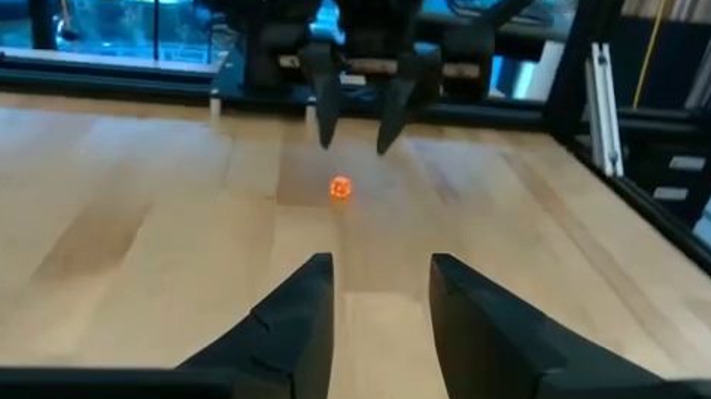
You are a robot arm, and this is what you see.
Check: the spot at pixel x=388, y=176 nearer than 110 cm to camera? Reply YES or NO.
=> YES
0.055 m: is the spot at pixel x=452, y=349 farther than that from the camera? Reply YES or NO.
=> YES
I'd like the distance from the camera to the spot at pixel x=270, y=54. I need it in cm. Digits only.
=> 42.2
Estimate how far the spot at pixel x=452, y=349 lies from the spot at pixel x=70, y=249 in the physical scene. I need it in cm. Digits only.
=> 29.5
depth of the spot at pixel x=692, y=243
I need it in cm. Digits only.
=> 42.9
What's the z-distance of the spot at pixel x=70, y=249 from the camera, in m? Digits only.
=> 0.304
